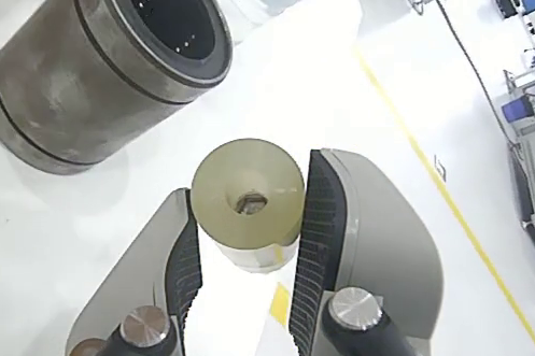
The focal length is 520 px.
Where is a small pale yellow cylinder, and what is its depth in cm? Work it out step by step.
Pixel: (244, 186)
Endpoints: (191, 205), (304, 205)
Span in pixels = 304 - 191 = 113 px
Physical span ~ 2.5 cm
Depth = focal length * physical span / span in pixels = 520 * 2.5 / 113 = 11.5 cm
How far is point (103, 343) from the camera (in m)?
0.086
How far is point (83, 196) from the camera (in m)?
0.188
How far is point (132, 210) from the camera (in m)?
0.203
